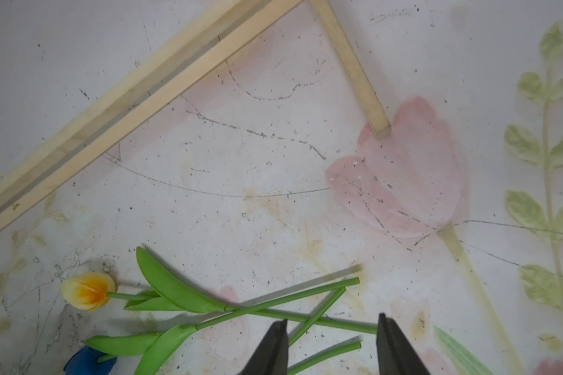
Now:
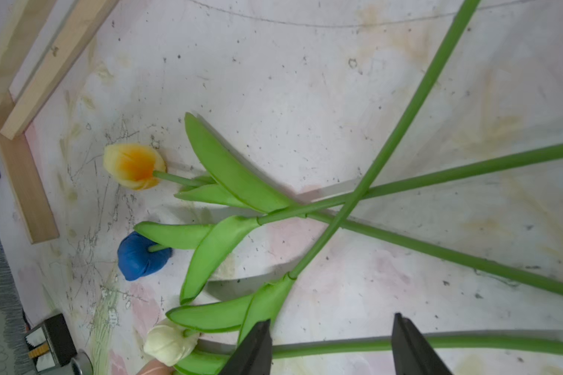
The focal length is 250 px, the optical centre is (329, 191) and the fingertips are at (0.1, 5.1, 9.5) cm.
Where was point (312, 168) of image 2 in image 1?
[226, 274]
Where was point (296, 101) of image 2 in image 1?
[213, 235]
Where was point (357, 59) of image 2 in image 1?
[246, 213]
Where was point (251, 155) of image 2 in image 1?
[185, 270]
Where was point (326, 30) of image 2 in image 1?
[228, 198]
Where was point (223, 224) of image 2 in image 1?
[169, 333]
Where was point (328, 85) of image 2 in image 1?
[232, 226]
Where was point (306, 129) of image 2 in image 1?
[221, 251]
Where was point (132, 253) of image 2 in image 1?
[83, 365]
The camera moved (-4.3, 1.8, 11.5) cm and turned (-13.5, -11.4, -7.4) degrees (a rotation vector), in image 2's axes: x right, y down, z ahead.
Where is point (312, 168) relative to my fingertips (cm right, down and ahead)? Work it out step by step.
In image 1: (226, 274)
Lens distortion: small
With the camera's turn undone = (226, 274) rotated by (13.5, 11.4, 7.4) degrees = (278, 200)
Shift in x = 278 - 312 = -34 px
Pixels from centre = 278 - 329 = -51 px
Depth = (focal length · move right - pixels from centre · move ahead) / shift = (250 · (-4.3) - (-51) · 11.5) / (-34) = (-1075 - (-586.5)) / (-34) = -488.5 / (-34) = 14.4 cm
Right of the camera = (x - centre x) · depth / focal length = (312 - 329) · 14.4 / 250 = -1.0 cm
Down from the camera = (y - centre y) · depth / focal length = (168 - 191) · 14.4 / 250 = -1.3 cm
From the fingertips = (right, down, depth) - fingertips = (-1.0, -1.3, 14.4) - (0.1, 5.1, 9.5) = (-1.1, -6.4, 4.9) cm
If I closed now, would that point be between the fingertips? no
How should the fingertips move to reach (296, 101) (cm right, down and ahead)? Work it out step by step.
In image 1: (213, 235)
Lens distortion: small, but non-square pixels can throw off triangulation
Depth by eye ≈ 14.4 cm
Right of the camera ≈ -1.9 cm
Down from the camera ≈ -4.9 cm
From the fingertips = (right, down, depth) - fingertips = (-1.9, -4.9, 14.4) - (0.1, 5.1, 9.5) = (-2.0, -10.0, 4.9) cm
If I closed now, would that point be between the fingertips? no
